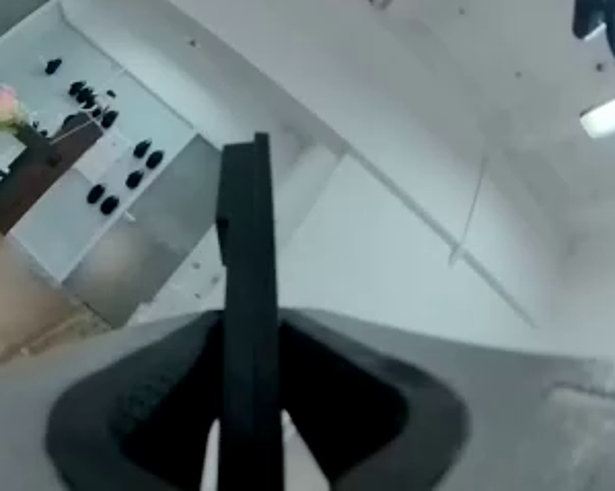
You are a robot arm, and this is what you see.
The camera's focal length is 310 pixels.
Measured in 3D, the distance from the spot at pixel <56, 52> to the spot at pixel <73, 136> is 3.08 metres.
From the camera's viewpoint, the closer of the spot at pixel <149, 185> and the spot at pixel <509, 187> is the spot at pixel <509, 187>.
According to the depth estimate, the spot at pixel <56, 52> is 2.66 metres from the camera.
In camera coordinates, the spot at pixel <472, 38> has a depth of 2.14 metres.
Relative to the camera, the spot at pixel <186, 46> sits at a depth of 3.00 metres.
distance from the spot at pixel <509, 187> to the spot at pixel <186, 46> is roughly 3.77 metres
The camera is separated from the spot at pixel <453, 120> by 2.38 metres.
